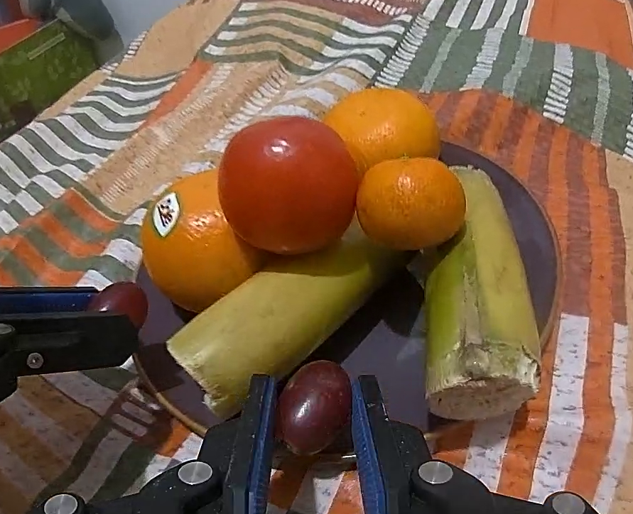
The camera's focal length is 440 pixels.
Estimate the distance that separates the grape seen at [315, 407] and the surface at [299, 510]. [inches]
Around 1.6 inches, point to point.

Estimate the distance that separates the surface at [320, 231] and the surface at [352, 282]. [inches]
Around 1.0 inches, point to point.

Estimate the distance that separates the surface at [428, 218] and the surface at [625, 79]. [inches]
Around 11.9 inches, point to point.

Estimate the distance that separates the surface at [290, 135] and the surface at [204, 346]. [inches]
Around 2.7 inches, point to point.

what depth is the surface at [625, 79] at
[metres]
About 0.274 metres from the camera.

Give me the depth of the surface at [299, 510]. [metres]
0.120 metres, roughly.

